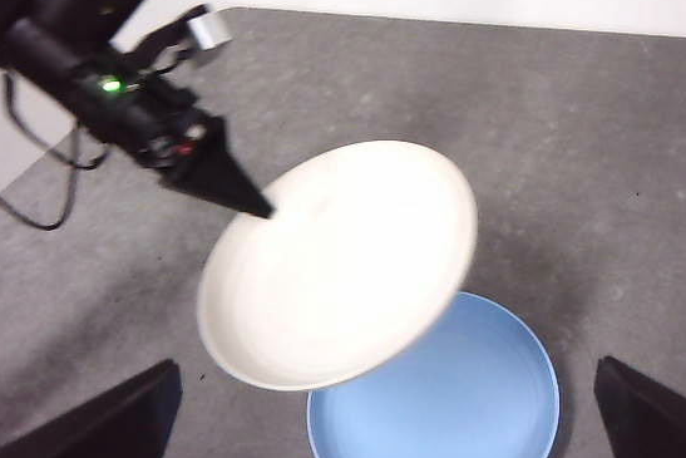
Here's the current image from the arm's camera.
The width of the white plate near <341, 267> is 19.5 cm.
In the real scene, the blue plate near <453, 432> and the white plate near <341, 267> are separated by 16.9 cm, point to point.
